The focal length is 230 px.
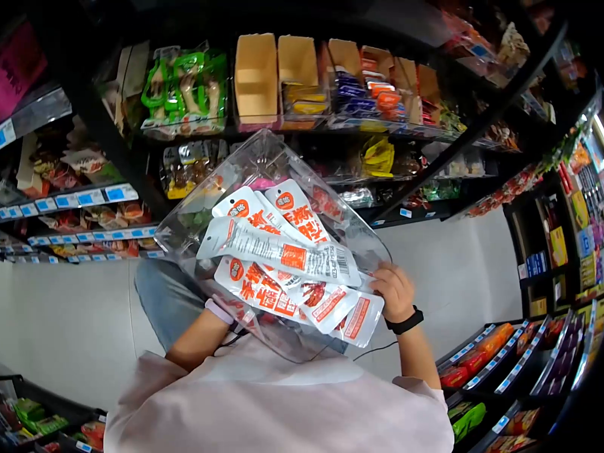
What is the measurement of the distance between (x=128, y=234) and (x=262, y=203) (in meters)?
0.54

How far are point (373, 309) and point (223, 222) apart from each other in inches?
10.21

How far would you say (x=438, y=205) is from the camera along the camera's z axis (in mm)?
1157

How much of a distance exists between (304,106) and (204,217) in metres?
0.26

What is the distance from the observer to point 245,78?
0.46 metres

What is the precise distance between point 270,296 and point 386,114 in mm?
436

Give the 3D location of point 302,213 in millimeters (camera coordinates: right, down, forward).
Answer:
(0, -21, 372)

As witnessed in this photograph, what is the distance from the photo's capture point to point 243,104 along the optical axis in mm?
459

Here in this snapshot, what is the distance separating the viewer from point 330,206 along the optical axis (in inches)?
15.06

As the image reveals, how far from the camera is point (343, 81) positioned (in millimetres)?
436

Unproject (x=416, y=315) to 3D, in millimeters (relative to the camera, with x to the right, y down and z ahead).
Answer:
(213, 163, 364)

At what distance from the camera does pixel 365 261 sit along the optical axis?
0.42m

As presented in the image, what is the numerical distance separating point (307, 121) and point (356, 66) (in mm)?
200

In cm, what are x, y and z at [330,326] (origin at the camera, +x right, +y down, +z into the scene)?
(4.4, 14.5, 31.5)

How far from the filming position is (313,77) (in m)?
0.43

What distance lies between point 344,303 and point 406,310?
0.11 metres

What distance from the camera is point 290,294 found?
33.8 cm

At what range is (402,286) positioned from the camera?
1.069ft
